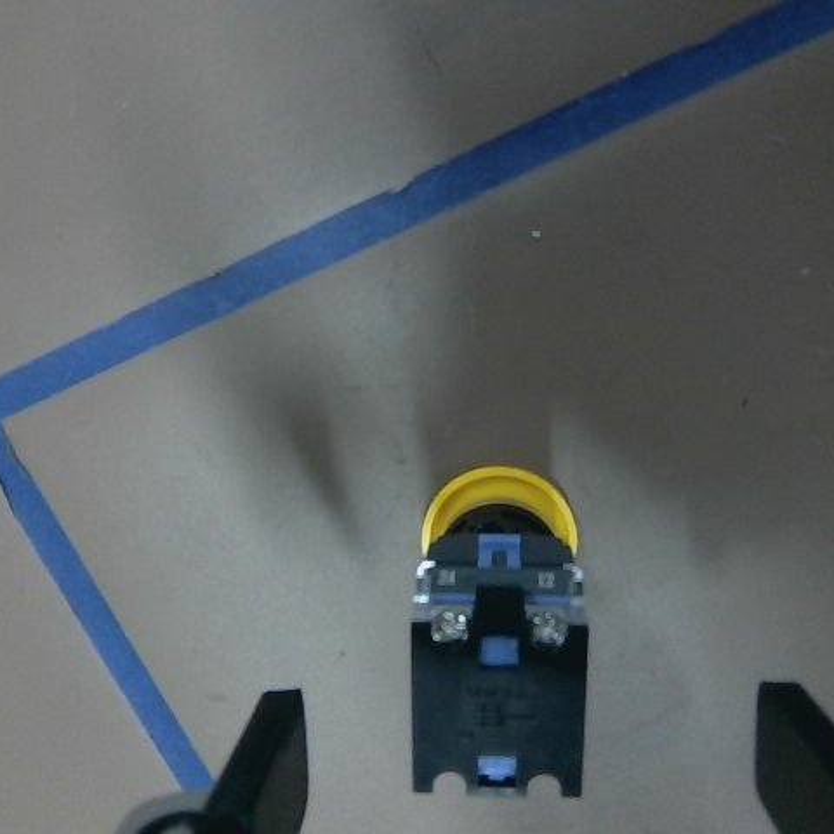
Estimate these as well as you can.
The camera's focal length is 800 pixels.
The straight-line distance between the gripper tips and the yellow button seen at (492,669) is 2 centimeters.
